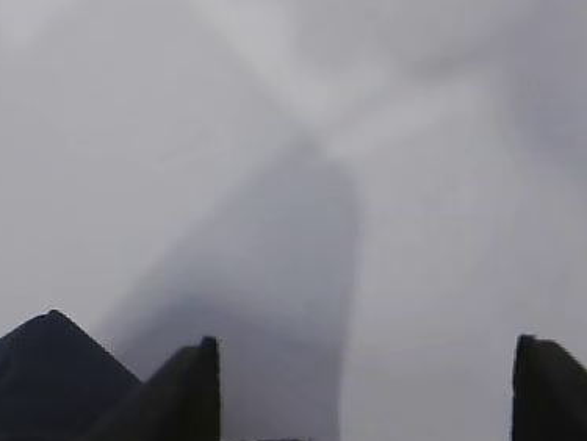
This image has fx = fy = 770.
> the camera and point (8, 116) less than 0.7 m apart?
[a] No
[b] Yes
[b] Yes
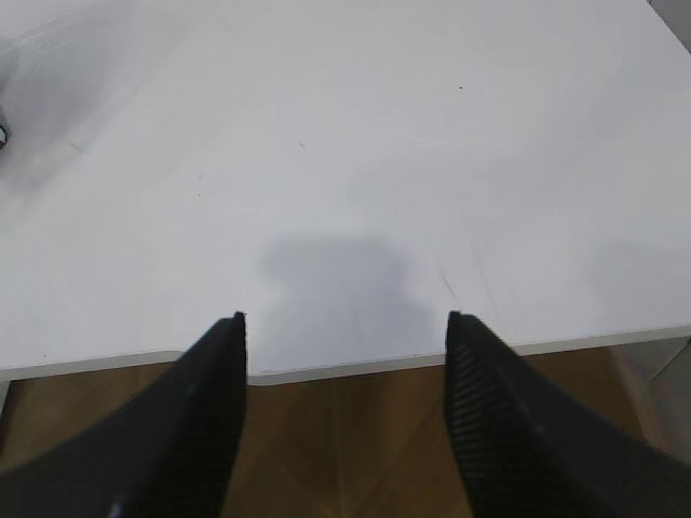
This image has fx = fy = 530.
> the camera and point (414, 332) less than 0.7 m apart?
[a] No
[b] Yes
[b] Yes
